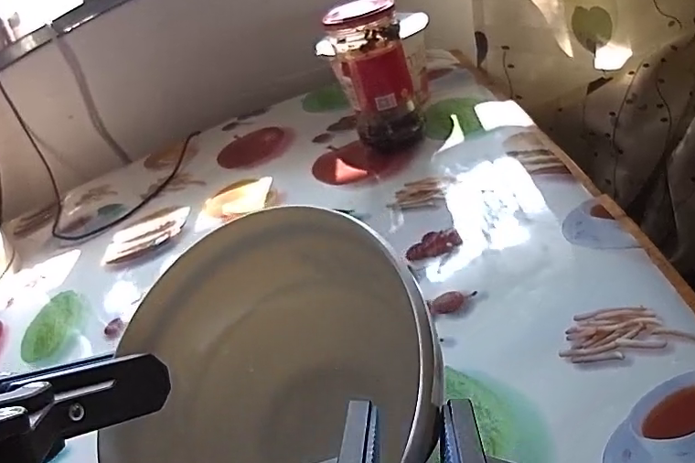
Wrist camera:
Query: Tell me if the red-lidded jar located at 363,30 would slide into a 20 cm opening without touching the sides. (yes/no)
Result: Yes.
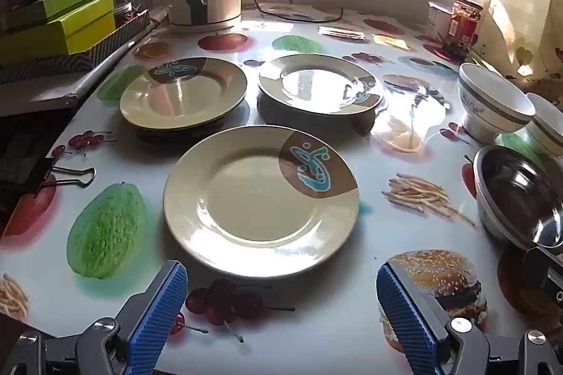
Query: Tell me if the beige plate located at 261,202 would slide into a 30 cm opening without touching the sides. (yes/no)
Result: Yes.
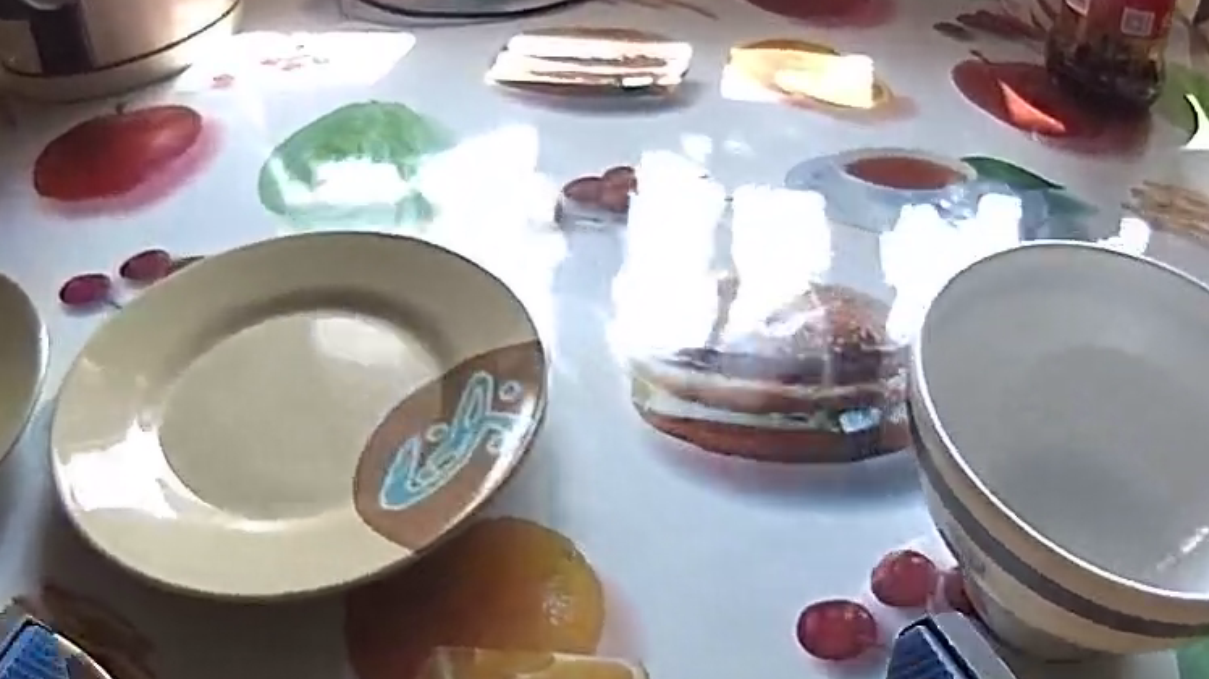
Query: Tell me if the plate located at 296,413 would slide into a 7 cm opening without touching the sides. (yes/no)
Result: No.
